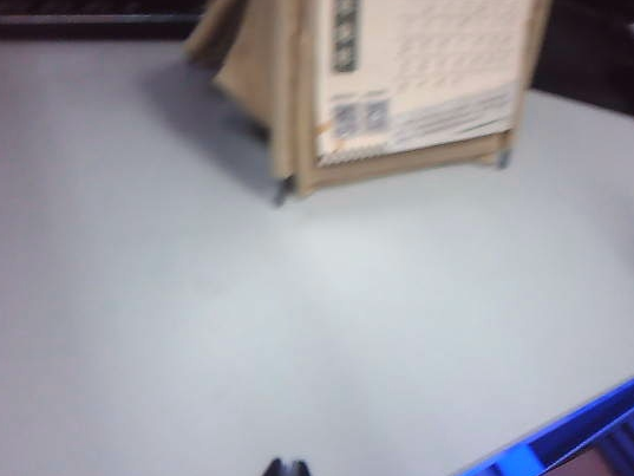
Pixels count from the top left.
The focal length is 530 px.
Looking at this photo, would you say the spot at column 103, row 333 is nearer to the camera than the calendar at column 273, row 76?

Yes

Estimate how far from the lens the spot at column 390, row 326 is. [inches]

10.3 in

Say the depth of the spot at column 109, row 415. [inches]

7.8 in

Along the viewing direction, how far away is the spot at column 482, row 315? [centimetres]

28.4 cm

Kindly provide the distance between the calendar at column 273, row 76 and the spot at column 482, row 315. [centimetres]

16.7 cm

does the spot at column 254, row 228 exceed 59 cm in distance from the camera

No

